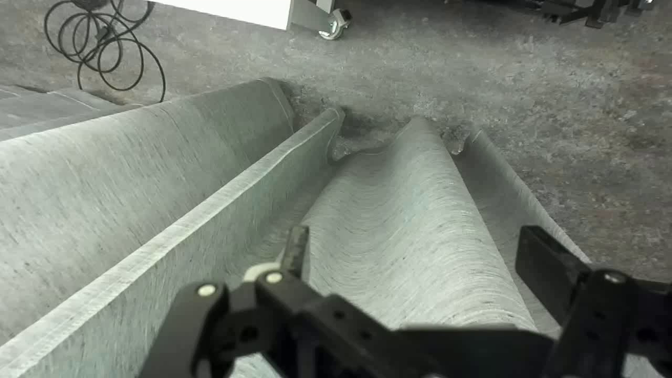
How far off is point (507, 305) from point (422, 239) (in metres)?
0.18

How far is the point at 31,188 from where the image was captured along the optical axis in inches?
17.11

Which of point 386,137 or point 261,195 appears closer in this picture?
point 261,195

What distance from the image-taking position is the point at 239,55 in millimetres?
1440

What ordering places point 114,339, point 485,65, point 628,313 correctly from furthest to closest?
point 485,65 → point 114,339 → point 628,313

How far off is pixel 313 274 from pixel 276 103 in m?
0.90

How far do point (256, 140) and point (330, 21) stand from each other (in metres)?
0.52

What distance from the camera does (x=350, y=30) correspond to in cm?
134.2

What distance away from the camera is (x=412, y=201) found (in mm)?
626

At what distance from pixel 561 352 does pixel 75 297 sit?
0.33m

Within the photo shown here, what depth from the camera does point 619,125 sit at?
129.0cm

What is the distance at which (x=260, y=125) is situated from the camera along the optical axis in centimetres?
110.0

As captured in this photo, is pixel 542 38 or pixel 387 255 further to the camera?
pixel 542 38

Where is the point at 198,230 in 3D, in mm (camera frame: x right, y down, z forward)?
(-155, 44, 428)

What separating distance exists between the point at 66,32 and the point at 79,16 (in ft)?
0.30

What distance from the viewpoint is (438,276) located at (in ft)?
1.25

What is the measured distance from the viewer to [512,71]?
1.29 m

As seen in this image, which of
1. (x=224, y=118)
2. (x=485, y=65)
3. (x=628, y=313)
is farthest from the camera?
(x=485, y=65)

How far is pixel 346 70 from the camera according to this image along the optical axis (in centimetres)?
138.8

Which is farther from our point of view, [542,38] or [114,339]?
[542,38]

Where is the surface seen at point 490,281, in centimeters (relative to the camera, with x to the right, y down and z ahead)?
(13.3, 8.0, 33.6)

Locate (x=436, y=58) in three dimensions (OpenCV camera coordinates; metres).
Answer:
(0.338, -0.453, 1.323)

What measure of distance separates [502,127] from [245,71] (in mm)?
960
